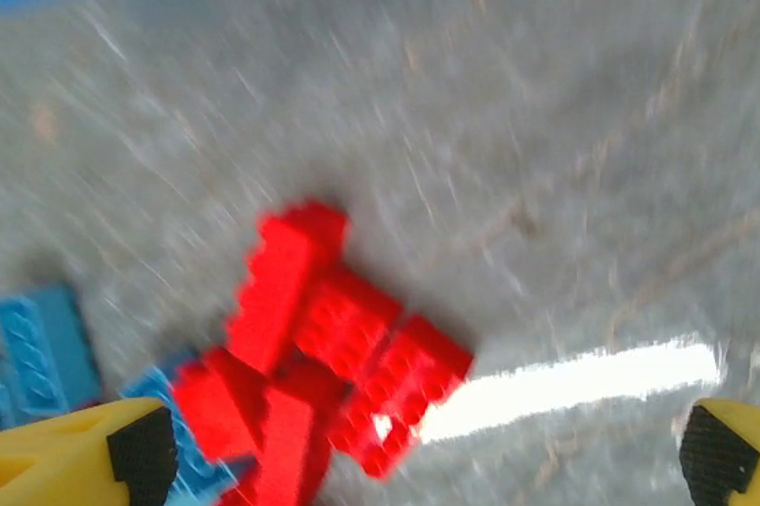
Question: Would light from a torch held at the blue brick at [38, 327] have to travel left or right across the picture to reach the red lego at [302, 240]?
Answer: right

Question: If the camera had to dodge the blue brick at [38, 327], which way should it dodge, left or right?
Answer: right

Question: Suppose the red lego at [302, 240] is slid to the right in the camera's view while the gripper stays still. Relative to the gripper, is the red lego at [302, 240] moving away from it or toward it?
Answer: toward it

